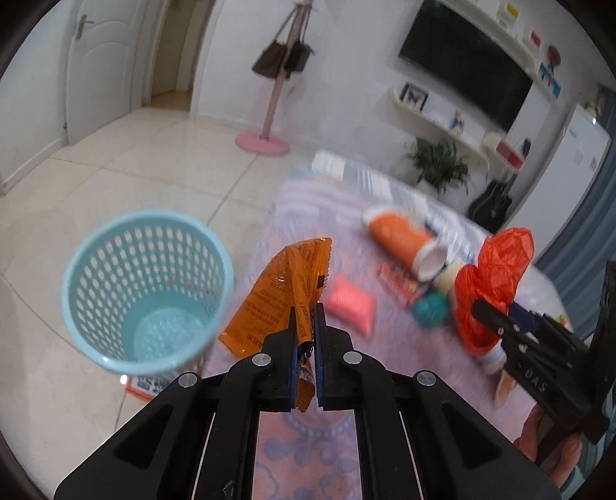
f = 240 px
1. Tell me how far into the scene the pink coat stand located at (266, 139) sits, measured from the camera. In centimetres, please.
~143cm
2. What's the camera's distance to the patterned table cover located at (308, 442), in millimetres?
~142mm
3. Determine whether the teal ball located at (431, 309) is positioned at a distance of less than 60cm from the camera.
Yes
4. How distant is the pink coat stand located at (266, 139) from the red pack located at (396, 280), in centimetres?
~146cm
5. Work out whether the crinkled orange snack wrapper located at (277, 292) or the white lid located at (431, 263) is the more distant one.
The white lid
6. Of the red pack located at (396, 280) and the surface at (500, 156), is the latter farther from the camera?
Yes
